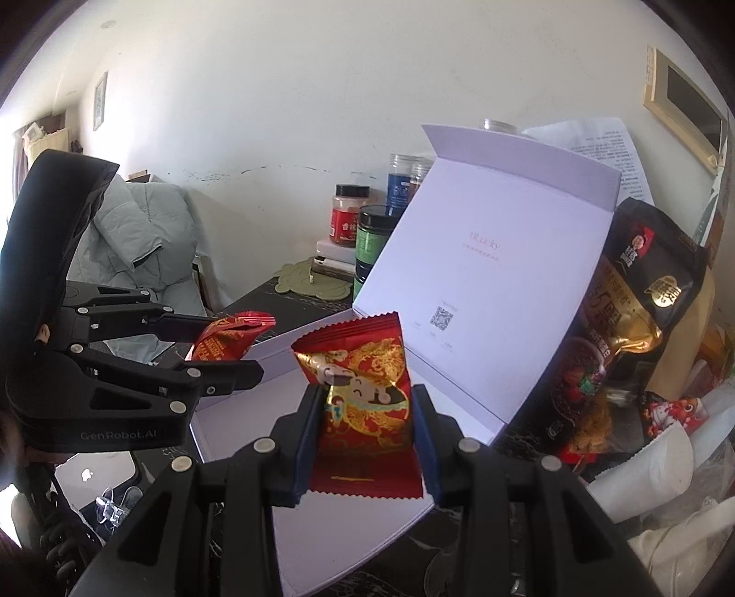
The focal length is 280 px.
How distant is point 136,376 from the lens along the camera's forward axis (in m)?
0.09

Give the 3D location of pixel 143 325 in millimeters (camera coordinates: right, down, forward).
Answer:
(-137, 5, 135)

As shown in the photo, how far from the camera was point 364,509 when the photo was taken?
7.84 inches

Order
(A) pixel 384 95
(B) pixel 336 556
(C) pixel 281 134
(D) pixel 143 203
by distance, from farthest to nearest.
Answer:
(D) pixel 143 203 → (C) pixel 281 134 → (A) pixel 384 95 → (B) pixel 336 556

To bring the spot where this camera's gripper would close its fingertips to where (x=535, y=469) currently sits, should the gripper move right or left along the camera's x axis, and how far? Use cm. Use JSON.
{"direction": "right", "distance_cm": 5.0}

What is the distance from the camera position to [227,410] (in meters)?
0.27

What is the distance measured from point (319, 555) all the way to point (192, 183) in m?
0.94

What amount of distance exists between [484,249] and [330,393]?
219 millimetres

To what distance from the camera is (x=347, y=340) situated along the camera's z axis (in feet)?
0.42

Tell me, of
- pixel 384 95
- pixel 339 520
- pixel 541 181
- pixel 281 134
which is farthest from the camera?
pixel 281 134

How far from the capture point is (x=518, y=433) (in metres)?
0.27

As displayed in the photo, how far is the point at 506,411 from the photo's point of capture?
0.22m

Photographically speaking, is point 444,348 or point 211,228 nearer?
point 444,348

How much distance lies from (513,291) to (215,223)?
793 mm

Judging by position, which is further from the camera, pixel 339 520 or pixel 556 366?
pixel 556 366

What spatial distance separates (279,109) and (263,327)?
0.56 meters

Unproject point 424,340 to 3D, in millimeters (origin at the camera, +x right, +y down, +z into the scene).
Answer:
(60, 24, 280)

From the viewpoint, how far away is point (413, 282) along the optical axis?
299mm

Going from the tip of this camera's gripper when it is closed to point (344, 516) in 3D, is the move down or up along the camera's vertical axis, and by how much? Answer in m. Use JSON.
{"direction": "down", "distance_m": 0.129}

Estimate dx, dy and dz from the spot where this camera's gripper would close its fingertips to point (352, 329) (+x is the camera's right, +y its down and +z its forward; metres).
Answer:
(-0.007, -0.031, 0.002)

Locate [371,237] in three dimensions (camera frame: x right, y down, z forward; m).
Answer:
(0.009, -0.108, 0.370)

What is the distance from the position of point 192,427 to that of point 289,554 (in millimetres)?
135

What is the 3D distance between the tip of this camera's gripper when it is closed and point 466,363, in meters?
0.15

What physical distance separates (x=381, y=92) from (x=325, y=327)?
18.17 inches

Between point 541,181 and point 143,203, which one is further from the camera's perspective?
point 143,203

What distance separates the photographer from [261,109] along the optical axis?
18.75 inches

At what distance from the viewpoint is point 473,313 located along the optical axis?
0.25 m
